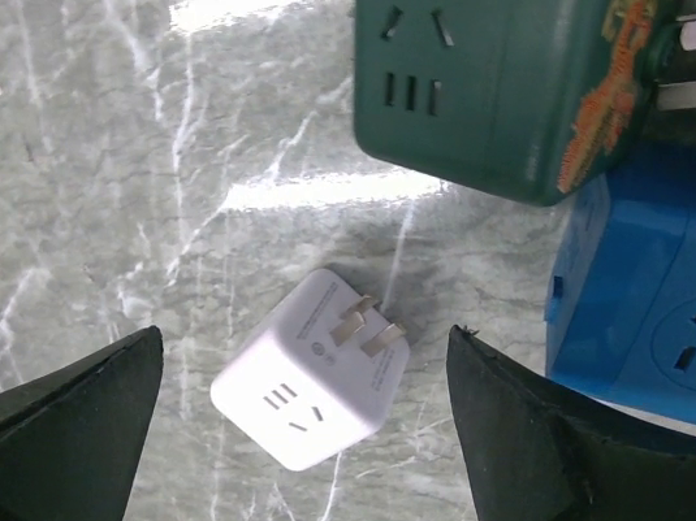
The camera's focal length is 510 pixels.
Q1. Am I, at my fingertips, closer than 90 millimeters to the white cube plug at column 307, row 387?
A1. yep

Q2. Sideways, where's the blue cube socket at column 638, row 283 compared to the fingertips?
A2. 8.2 centimeters right, roughly.

